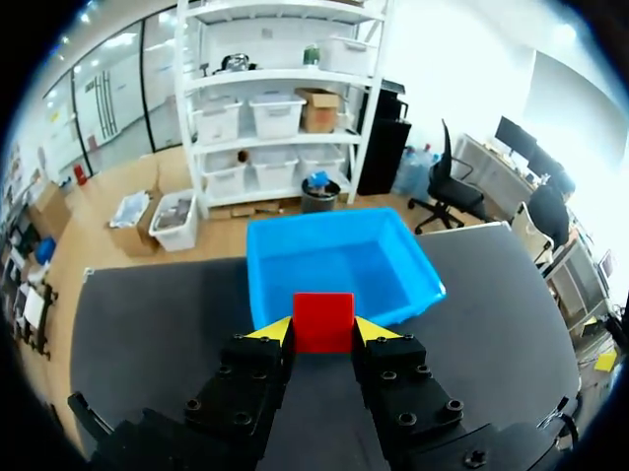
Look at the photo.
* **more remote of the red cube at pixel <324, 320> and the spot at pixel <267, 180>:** spot at pixel <267, 180>
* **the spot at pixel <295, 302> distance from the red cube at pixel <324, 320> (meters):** 0.019
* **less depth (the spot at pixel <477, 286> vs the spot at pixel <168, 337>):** spot at pixel <168, 337>
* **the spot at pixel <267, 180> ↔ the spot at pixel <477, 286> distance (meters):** 1.299
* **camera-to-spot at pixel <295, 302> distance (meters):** 0.111
